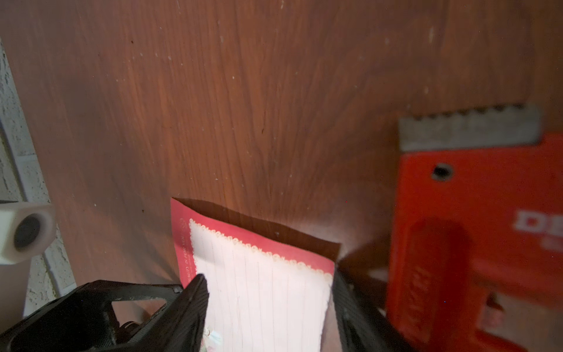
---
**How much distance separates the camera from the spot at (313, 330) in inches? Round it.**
Roughly 4 inches.

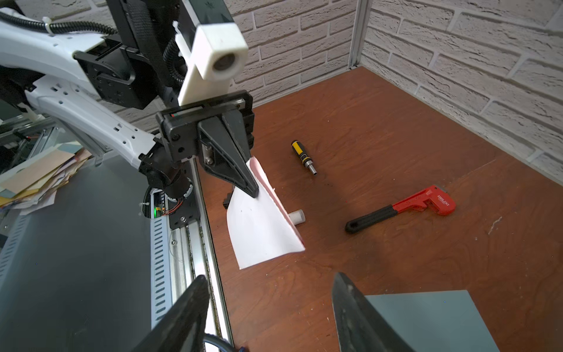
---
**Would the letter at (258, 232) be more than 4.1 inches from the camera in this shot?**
Yes

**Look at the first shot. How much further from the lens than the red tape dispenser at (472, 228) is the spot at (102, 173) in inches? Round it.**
by 6 inches

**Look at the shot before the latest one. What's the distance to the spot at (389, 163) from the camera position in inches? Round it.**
Roughly 3 inches.

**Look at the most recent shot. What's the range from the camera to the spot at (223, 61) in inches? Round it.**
I'd say 6 inches.

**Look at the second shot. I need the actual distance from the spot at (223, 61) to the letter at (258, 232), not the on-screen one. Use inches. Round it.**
Straight line: 6 inches.

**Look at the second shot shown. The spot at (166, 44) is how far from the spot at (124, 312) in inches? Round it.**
It's about 18 inches.

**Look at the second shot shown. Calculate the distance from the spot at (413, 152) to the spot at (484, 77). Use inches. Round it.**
Around 9 inches, point to point.

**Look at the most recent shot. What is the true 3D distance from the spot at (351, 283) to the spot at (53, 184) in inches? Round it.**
33 inches

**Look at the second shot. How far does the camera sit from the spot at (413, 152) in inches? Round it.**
Around 20 inches.

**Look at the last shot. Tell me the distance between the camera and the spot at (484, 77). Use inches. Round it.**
The depth is 19 inches.

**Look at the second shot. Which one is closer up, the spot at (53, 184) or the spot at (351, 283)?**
The spot at (351, 283) is nearer.

